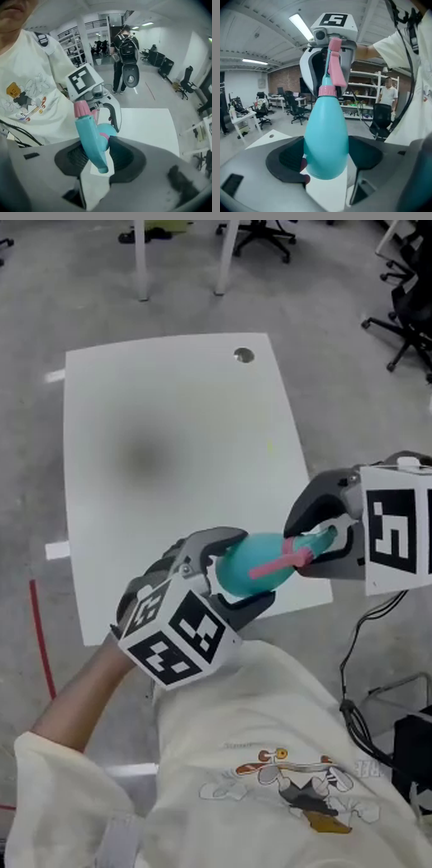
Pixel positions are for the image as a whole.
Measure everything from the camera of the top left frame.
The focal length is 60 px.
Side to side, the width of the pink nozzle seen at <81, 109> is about 0.016 metres.
